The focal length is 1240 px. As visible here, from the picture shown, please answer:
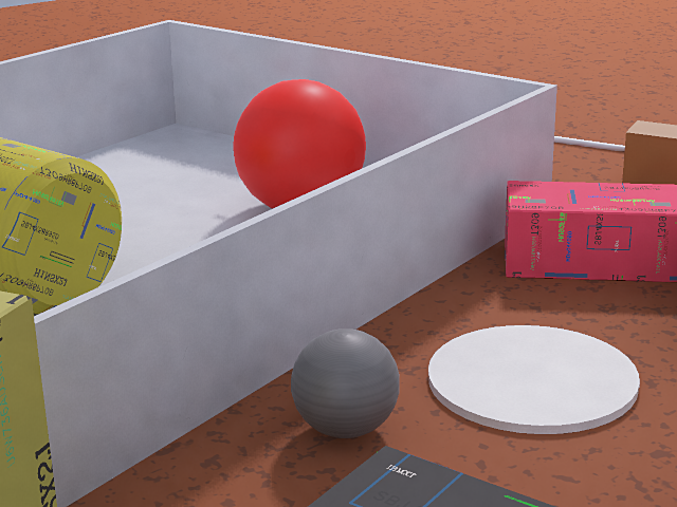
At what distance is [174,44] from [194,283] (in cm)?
41.2

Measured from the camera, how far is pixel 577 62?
103.8 cm

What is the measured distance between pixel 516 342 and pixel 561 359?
0.079 feet

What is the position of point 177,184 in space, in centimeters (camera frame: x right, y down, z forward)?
(-9.9, -4.2, 76.0)

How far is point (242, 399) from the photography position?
51.9 cm

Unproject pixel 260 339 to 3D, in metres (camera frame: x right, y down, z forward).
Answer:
(-0.033, 0.036, 0.521)

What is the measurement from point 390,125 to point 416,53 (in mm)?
327

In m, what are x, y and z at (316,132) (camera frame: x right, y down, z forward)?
(-0.012, -0.065, 0.666)

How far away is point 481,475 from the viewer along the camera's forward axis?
1.518ft

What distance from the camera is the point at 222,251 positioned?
488mm

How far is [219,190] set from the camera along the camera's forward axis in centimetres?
74.9

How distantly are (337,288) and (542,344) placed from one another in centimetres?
9.5

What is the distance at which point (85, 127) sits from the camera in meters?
0.812

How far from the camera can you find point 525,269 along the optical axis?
0.627m

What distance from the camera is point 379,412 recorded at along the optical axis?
0.473 meters

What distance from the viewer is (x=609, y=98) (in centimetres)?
93.6
